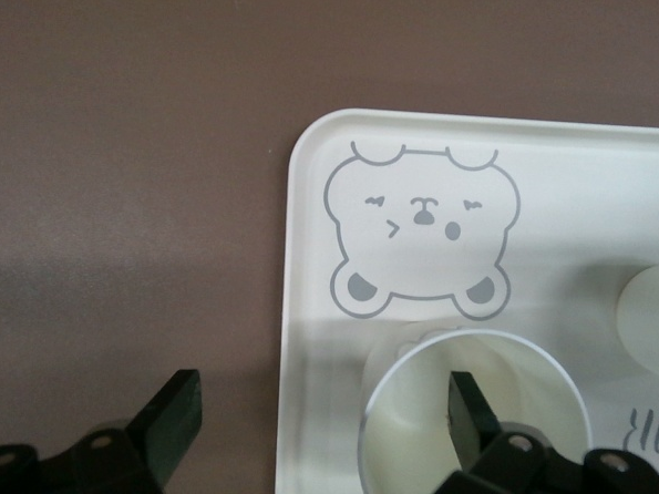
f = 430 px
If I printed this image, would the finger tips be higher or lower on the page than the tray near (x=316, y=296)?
Lower
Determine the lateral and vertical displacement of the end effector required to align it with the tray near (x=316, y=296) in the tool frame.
0.7 cm to the left and 2.6 cm up
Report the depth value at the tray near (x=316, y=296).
Around 21.7 cm
